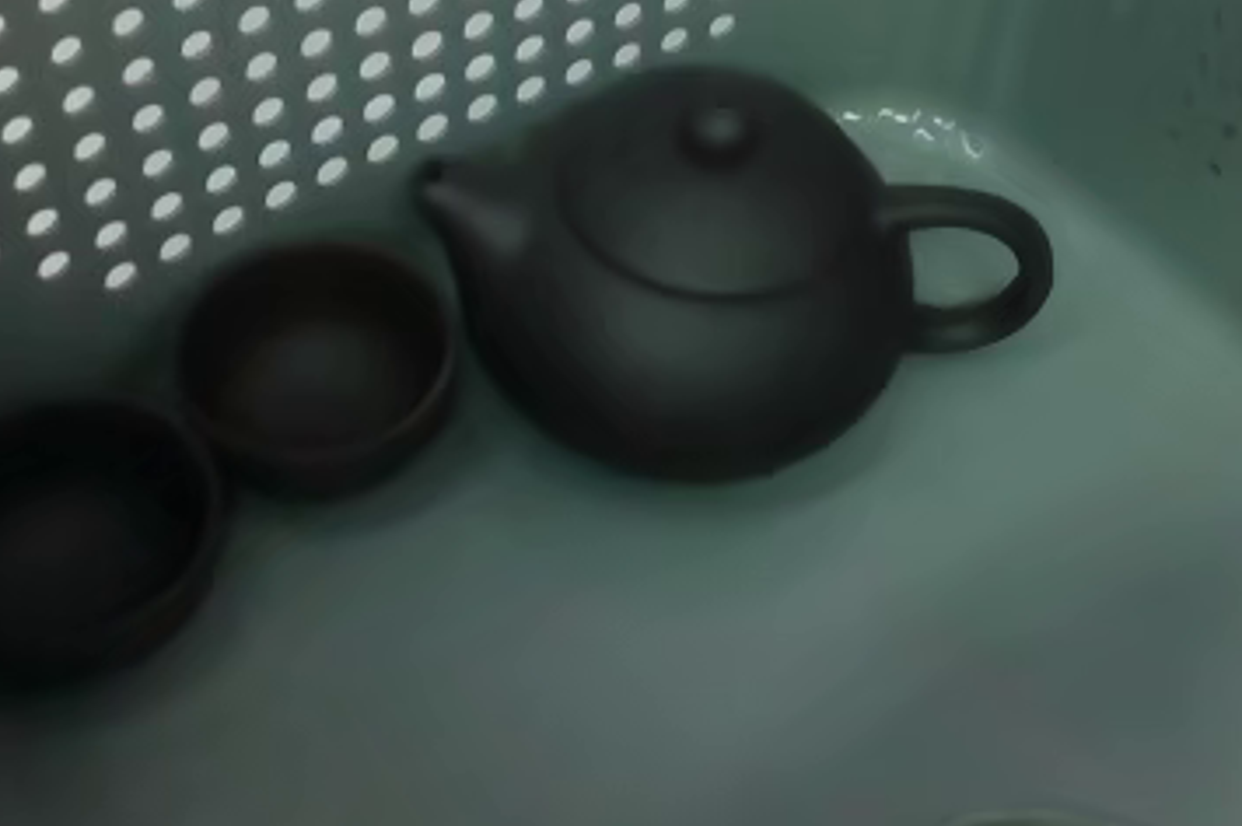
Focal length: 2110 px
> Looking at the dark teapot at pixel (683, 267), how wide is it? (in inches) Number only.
3.2
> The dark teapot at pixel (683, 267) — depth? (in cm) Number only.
35.4
